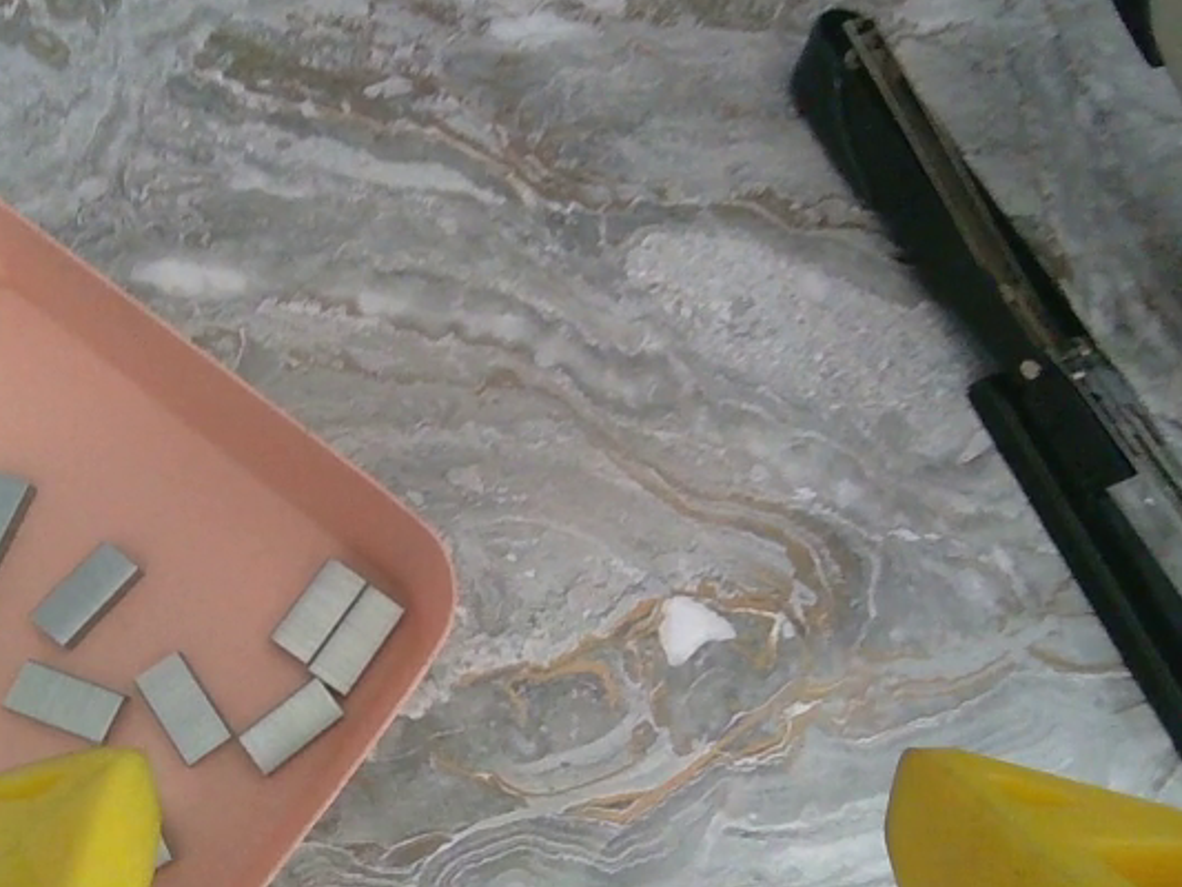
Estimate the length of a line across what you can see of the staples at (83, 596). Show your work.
True size ≈ 2.6 cm
Opposite edges: (47, 633), (125, 555)
Size in pixels = √((125 − 47)² + (633 − 555)²) = 110 px
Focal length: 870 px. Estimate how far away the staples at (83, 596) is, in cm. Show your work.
Depth = focal length × true size / size in pixels = 870 × 2.6 / 110 = 20.6 cm
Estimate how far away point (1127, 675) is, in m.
0.259
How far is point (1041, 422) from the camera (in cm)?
27.2
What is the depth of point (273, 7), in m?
0.301
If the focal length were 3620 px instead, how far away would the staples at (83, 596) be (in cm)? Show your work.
Depth = focal length × true size / size in pixels = 3620 × 2.6 / 110 = 85.6 cm
